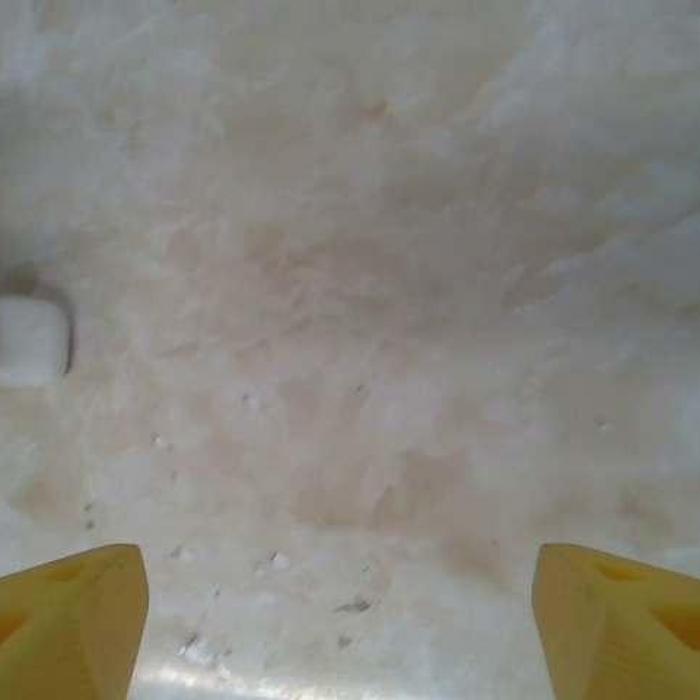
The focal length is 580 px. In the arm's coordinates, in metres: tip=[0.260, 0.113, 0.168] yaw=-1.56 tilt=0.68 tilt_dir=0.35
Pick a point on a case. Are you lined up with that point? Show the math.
Case: at (21, 343)
Going straight down, the gripper lands at: (436, 503)
Error right in the picture ≈ -0.202 m
Error up in the picture ≈ 0.077 m
Picture right, in the arm's axes = (cos(yaw), sin(yaw)) = (cos(-1.56), sin(-1.56)) = (0.011, -1.000)
Picture up, in the arm's axes = (-sin(yaw), cos(yaw)) = (1.000, 0.011)
Move = error right × picture right + error up × picture up = -0.202 × (0.011, -1.000) + 0.077 × (1.000, 0.011) = (0.075, 0.203) m
Goal = tip + move = (0.260, 0.113) + (0.075, 0.203) = (0.335, 0.316) m
Length of the move = √(0.075² + 0.203²) = 0.216 m
Lined up (within 0.02 m)? 0.216 ≥ 0.02, so no
